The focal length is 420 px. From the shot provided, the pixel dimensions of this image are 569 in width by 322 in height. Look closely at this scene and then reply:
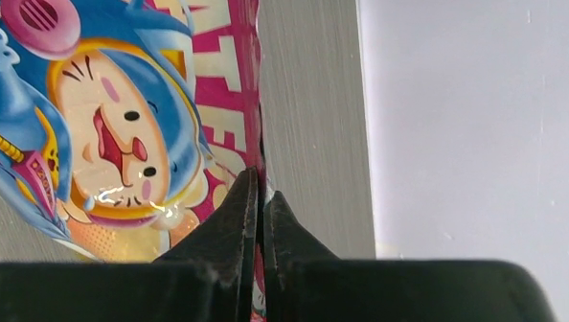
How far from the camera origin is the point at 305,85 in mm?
550

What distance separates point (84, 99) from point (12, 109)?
4.0cm

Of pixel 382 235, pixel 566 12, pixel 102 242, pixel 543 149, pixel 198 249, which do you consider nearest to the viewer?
pixel 198 249

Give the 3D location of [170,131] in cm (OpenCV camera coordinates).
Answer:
(-4.8, -1.2, 17.4)

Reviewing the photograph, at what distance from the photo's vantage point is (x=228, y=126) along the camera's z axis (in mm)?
161

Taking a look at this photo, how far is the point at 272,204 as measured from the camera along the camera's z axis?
0.122 metres

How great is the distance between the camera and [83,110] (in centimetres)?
18.0

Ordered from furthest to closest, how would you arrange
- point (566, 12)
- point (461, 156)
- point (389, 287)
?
point (461, 156)
point (566, 12)
point (389, 287)

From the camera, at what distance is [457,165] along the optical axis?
1.959ft

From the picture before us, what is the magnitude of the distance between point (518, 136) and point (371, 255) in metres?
0.314

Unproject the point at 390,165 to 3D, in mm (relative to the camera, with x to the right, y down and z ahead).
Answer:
(171, 7, 677)

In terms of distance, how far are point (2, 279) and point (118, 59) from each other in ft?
0.487

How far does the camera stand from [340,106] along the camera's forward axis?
1.993 ft

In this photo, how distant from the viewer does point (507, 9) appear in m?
0.492

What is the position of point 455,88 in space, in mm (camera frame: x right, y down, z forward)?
(232, -98, 565)

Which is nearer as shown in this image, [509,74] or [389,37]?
[509,74]

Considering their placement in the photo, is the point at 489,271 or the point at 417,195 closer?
the point at 489,271

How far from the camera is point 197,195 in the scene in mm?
180

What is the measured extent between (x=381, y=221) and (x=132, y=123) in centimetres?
60.3

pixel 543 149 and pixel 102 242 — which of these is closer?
pixel 102 242

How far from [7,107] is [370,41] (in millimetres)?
537

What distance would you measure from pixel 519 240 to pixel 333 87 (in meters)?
0.325

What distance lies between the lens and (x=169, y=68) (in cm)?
16.1
